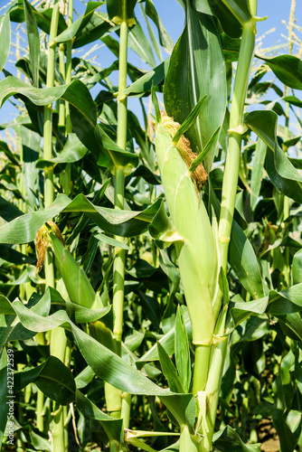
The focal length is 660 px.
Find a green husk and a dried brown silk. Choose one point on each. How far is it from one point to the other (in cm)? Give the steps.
Green husk: pixel (190, 232), depth: about 73.0 cm
Dried brown silk: pixel (185, 150), depth: about 76.9 cm
Gap in the image plane: about 9.6 cm
Depth gap = 76.9 - 73.0 = 3.9 cm
Distance = sqrt(gap in the image plane^2 + depth gap^2) = sqrt(9.6^2 + 3.9^2) = 10.4 cm
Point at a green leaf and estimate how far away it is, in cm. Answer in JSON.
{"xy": [103, 367], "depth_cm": 73.5}
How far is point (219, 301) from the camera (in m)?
0.743
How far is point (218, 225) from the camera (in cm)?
76.6
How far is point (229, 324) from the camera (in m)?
0.746
